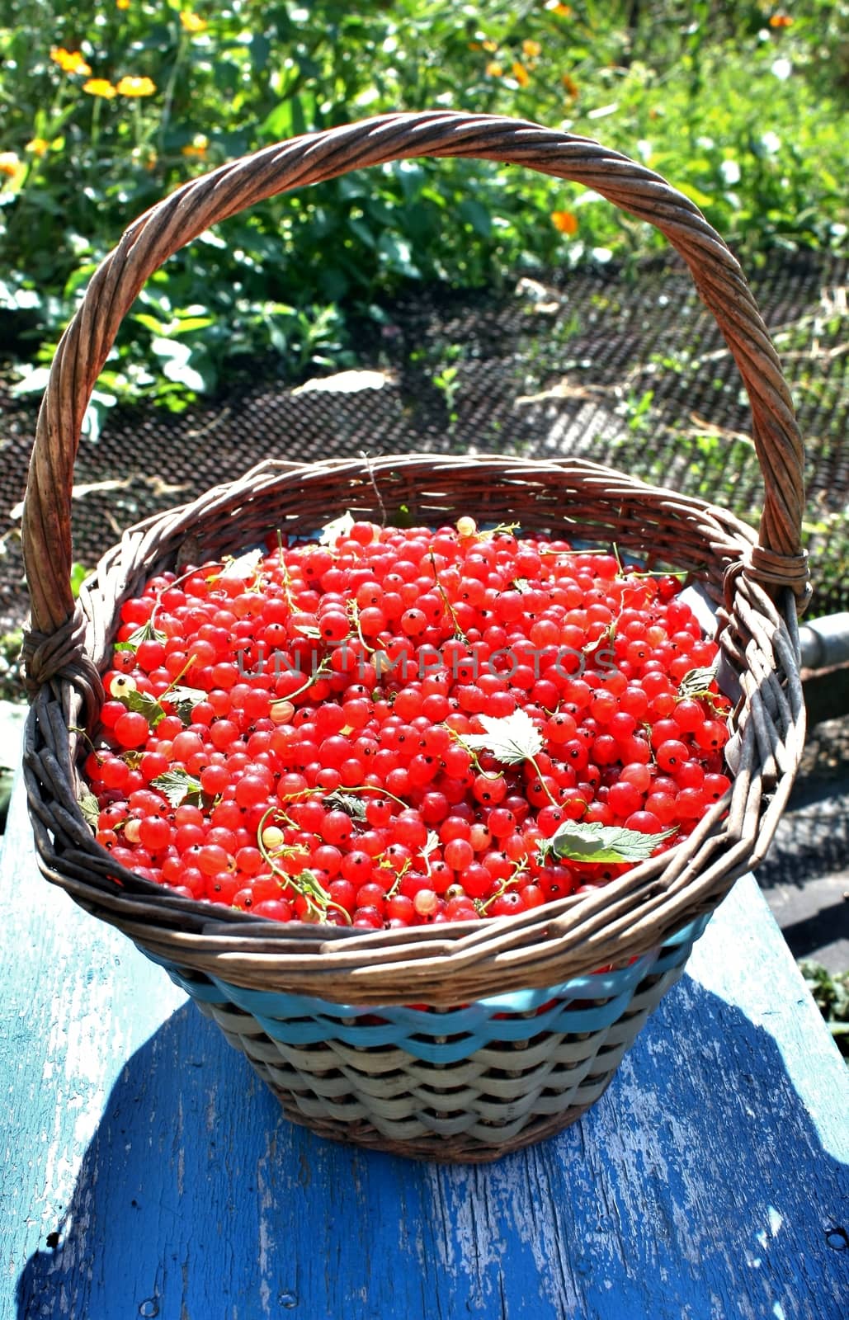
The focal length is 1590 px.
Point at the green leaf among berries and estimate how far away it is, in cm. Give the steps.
Pixel: (604, 842)
Opposite edges: (547, 842), (670, 837)
Apparent size = √((670 - 547)² + (842 - 837)²) = 123 px
Physical size ≈ 3.2 cm
Depth = focal length × physical size / apparent size = 1590 × 3.2 / 123 = 41.4 cm
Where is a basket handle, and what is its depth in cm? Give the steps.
Pixel: (343, 158)
Opposite edges: (53, 365), (745, 280)
Apparent size = √((745 - 53)² + (365 - 280)²) = 697 px
Physical size ≈ 19.0 cm
Depth = focal length × physical size / apparent size = 1590 × 19.0 / 697 = 43.3 cm
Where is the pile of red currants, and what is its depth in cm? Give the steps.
Pixel: (406, 728)
Opposite edges: (89, 754), (728, 706)
Apparent size = √((728 - 89)² + (754 - 706)²) = 641 px
Physical size ≈ 18.8 cm
Depth = focal length × physical size / apparent size = 1590 × 18.8 / 641 = 46.6 cm
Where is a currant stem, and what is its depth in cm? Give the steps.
Pixel: (448, 602)
Opposite edges: (429, 552), (465, 644)
Apparent size = √((465 - 429)² + (644 - 552)²) = 99 px
Physical size ≈ 3.1 cm
Depth = focal length × physical size / apparent size = 1590 × 3.1 / 99 = 49.8 cm
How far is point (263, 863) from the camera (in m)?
0.423
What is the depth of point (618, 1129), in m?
0.464
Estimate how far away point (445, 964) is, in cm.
36.3
